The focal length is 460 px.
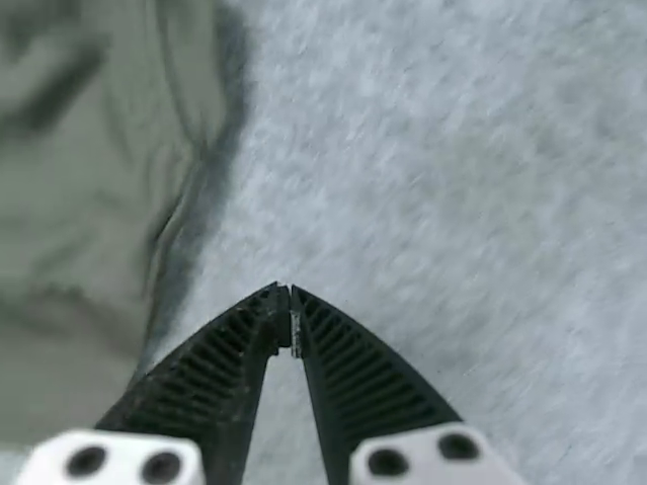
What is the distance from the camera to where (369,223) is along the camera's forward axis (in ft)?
0.69

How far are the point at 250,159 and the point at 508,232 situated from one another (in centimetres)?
12.7

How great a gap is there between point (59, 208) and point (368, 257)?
5.19 inches

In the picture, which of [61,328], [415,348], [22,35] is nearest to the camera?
[22,35]

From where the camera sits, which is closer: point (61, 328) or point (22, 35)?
point (22, 35)

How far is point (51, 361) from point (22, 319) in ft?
0.07

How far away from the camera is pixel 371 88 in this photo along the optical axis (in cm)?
19.2

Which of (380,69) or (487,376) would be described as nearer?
(380,69)

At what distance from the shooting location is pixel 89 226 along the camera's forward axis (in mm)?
188

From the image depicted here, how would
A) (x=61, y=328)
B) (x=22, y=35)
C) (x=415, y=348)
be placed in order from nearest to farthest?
(x=22, y=35) < (x=61, y=328) < (x=415, y=348)

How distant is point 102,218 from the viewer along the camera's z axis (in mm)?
188

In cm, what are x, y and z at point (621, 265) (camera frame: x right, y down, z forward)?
(15.2, 1.2, 23.8)

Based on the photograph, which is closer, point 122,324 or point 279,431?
point 122,324

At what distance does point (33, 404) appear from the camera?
0.21 meters

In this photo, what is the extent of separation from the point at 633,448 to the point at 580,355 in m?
0.08

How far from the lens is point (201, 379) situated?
93mm

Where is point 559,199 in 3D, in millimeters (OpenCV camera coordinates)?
(113, -20, 222)

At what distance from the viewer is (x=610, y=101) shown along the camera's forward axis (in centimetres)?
21.2

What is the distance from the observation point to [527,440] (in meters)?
0.26

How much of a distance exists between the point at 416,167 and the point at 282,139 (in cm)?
6.1

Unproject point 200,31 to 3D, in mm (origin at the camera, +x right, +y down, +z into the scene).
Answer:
(-47, -81, 175)

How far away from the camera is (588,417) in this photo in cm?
26.3
